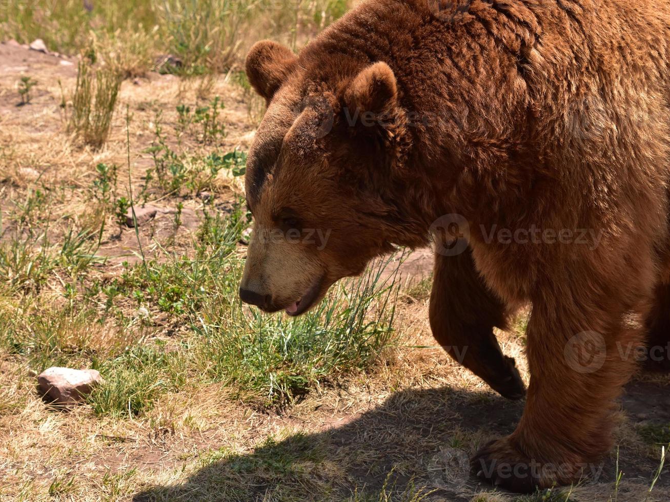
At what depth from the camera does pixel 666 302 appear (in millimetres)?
9516

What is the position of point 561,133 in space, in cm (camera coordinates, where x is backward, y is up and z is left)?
(-639, 46, -89)

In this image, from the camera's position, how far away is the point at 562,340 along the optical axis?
685 cm

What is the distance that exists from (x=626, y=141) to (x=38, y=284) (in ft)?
15.2

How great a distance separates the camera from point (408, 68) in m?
6.62

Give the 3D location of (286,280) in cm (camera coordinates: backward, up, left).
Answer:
(-721, -13, 21)

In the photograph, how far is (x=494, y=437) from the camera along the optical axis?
8.10 m

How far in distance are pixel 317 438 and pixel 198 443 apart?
1.95 feet

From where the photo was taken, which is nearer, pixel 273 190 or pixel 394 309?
pixel 273 190

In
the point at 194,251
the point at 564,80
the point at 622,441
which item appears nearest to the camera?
the point at 564,80

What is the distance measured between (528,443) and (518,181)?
1436mm

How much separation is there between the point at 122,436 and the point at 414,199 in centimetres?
206

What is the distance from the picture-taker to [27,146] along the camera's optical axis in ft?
42.1

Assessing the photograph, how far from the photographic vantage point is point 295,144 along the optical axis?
6670 mm

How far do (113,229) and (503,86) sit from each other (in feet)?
17.4

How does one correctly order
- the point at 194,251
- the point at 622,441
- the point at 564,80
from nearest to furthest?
the point at 564,80, the point at 622,441, the point at 194,251

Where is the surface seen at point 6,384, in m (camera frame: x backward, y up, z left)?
(-8.34, -0.69, 1.68)

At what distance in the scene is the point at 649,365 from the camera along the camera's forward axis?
31.3ft

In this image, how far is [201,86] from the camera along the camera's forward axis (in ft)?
49.6

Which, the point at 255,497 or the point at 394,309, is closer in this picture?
the point at 255,497

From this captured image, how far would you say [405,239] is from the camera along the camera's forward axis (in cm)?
720

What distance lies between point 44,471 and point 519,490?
2.15m

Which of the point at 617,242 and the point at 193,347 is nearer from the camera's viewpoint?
the point at 617,242
